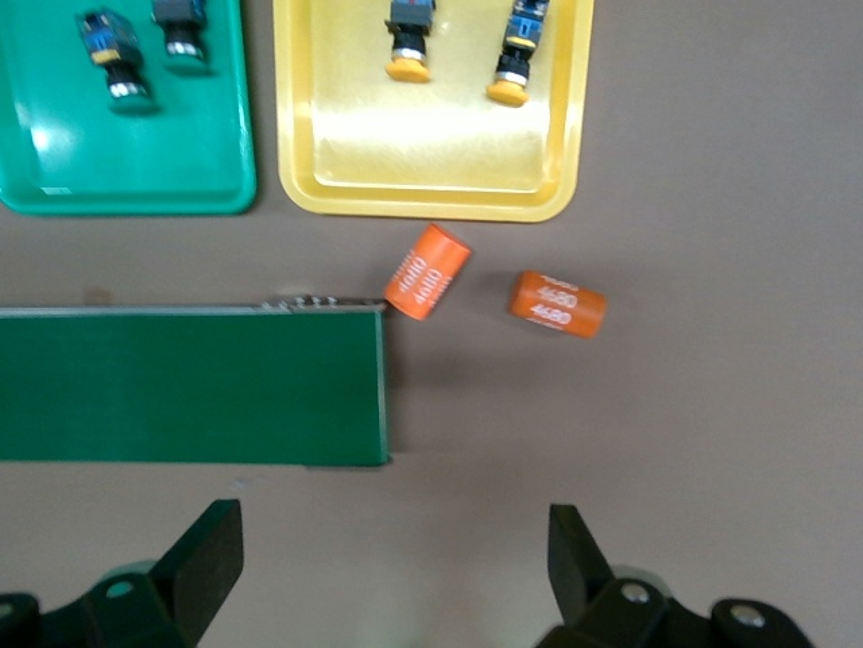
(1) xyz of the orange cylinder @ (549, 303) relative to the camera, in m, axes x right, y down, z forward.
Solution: 0.105, -0.021, 0.479
